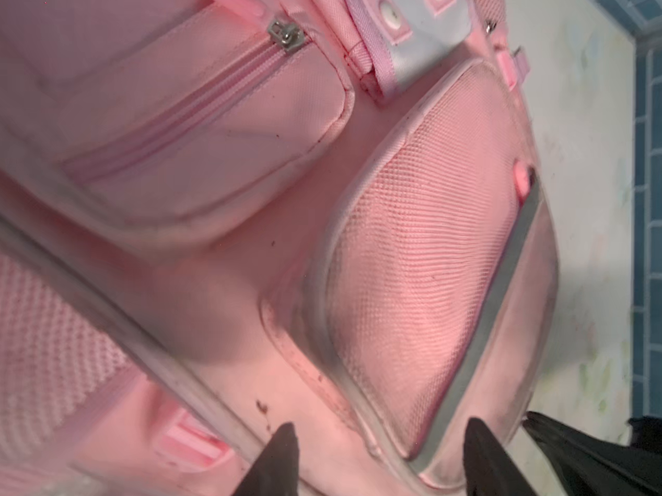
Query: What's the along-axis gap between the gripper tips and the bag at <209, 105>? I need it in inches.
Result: 3.0 inches.
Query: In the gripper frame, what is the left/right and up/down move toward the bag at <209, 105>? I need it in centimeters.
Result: 6.1 centimeters to the left, then 6.9 centimeters up.
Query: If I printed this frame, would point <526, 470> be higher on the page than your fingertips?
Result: No.
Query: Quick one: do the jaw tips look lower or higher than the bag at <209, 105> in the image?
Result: Lower.
